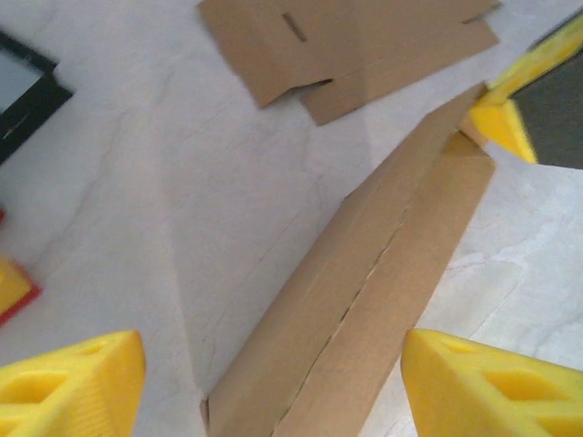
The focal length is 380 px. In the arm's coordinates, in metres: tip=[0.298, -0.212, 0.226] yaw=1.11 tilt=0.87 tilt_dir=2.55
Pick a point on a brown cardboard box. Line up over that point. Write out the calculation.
Brown cardboard box: pixel (316, 354)
Where the gripper would land: (228, 362)
Offset right in the image ≈ 0.025 m
Offset up in the image ≈ 0.000 m
Image right, in the arm's axes = (cos(yaw), sin(yaw)) = (cos(1.11), sin(1.11)) = (0.445, 0.896)
Image up, in the arm's axes = (-sin(yaw), cos(yaw)) = (-0.896, 0.445)
Move = offset right * image right + offset up * image up = 0.025 * (0.445, 0.896) + 0.000 * (-0.896, 0.445) = (0.011, 0.022) m
New position = tip + move = (0.298, -0.212) + (0.011, 0.022) = (0.309, -0.190) m
Distance to move = sqrt(0.011^2 + 0.022^2) = 0.025 m
Already lined up (within 0.02 m)? 0.025 >= 0.02, so no
